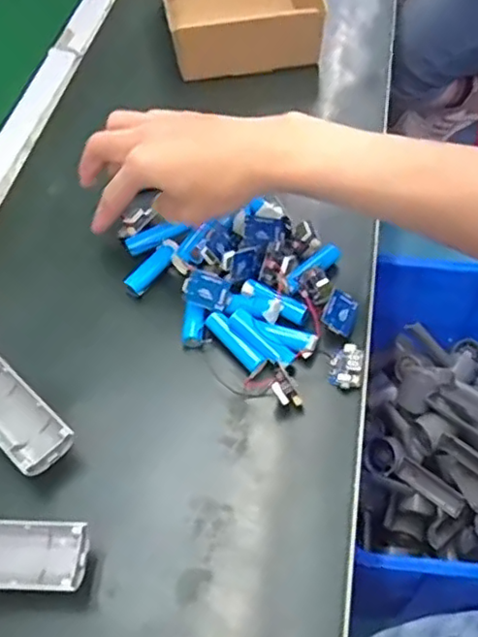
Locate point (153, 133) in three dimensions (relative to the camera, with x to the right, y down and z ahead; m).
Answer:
(-0.054, -0.119, 0.405)

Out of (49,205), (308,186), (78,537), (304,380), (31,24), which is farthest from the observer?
(31,24)

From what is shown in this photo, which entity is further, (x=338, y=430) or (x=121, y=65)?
(x=121, y=65)

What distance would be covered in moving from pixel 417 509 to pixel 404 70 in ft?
2.240

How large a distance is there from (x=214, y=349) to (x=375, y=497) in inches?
21.49

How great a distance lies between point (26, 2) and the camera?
812mm

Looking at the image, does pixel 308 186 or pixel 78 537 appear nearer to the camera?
pixel 78 537

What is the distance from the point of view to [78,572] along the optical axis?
333 millimetres

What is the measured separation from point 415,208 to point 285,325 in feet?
0.393

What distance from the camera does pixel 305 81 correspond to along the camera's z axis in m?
0.600

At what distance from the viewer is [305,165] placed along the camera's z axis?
0.368m

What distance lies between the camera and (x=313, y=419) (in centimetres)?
40.3

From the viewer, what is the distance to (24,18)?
82.5cm

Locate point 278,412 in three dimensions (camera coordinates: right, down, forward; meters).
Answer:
(0.027, 0.061, 0.407)

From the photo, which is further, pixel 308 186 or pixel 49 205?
pixel 49 205

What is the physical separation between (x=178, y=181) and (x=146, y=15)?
14.10 inches

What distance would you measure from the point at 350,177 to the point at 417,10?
0.705m

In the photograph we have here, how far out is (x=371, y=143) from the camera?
36.9cm

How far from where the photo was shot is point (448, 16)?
0.901m

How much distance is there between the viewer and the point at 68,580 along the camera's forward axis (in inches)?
12.89

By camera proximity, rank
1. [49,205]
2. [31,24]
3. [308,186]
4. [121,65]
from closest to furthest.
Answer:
[308,186], [49,205], [121,65], [31,24]

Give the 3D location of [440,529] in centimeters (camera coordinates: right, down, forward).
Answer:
(28.7, 29.9, 86.7)

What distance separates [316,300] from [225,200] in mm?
98
